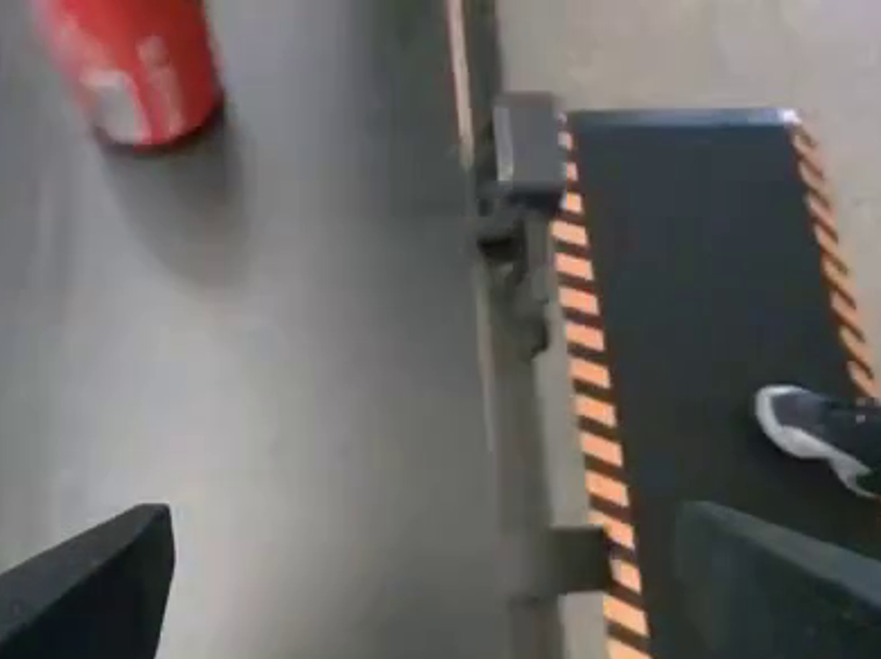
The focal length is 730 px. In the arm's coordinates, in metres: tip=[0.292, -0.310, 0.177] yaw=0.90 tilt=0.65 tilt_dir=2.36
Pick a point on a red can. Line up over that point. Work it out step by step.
Red can: at (132, 44)
Going straight down, the gripper lands at: (346, 601)
Error right in the picture: about -0.086 m
Error up in the picture: about 0.201 m
Picture right, in the arm's axes = (cos(yaw), sin(yaw)) = (cos(0.90), sin(0.90)) = (0.622, 0.783)
Picture up, in the arm's axes = (-sin(yaw), cos(yaw)) = (-0.783, 0.622)
Move = error right * picture right + error up * picture up = -0.086 * (0.622, 0.783) + 0.201 * (-0.783, 0.622) = (-0.211, 0.058) m
Target = tip + move = (0.292, -0.310) + (-0.211, 0.058) = (0.081, -0.252) m
Distance to move = sqrt((-0.211)^2 + 0.058^2) = 0.219 m
Lined up before the move (within 0.02 m)? 0.219 >= 0.02, so no
